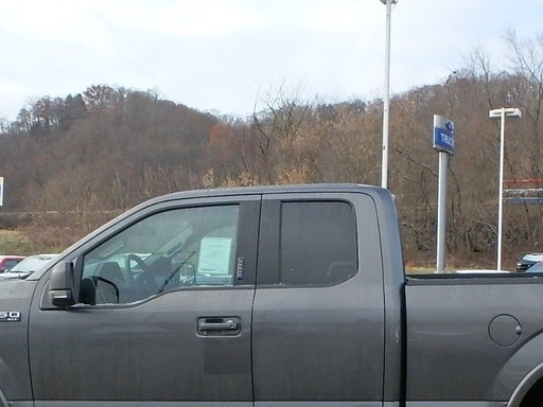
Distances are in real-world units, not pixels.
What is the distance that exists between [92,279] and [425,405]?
209cm

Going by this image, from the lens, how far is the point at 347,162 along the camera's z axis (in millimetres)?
44397

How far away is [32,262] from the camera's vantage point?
17.3 metres

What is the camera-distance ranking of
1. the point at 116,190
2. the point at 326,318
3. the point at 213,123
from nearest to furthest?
the point at 326,318, the point at 116,190, the point at 213,123

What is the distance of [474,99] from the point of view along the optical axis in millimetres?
53090

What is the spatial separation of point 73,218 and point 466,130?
2878 centimetres

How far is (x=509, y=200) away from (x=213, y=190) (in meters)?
48.4

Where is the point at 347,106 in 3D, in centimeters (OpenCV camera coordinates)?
(542, -679, 4912)

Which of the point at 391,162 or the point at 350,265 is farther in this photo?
the point at 391,162

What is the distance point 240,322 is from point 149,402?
0.71 meters

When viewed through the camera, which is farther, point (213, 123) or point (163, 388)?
point (213, 123)

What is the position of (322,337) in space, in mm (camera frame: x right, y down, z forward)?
(288, 752, 3758)

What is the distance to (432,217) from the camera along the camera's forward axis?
168ft

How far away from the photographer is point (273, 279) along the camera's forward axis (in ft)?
13.0

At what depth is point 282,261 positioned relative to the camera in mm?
4020

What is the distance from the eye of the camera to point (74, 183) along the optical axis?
4595 centimetres

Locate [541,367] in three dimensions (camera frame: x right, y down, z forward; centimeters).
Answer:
(148, 90, 360)

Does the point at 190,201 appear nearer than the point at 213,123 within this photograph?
Yes

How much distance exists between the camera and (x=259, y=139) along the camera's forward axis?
42116 mm

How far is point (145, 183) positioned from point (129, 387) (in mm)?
45297

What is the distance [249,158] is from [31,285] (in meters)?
39.0

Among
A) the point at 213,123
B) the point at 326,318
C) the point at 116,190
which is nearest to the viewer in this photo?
the point at 326,318

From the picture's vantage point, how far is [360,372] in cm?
372
